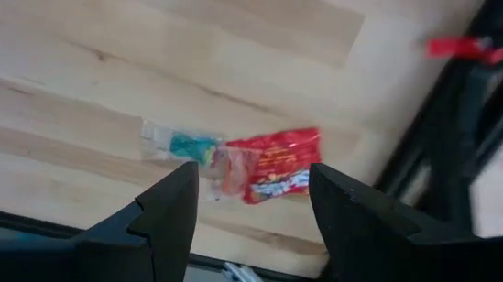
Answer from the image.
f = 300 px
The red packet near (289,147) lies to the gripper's right.
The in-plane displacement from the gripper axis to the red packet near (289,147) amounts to 38 mm to the right and 53 mm down.
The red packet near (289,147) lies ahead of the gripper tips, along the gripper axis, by 144 mm.
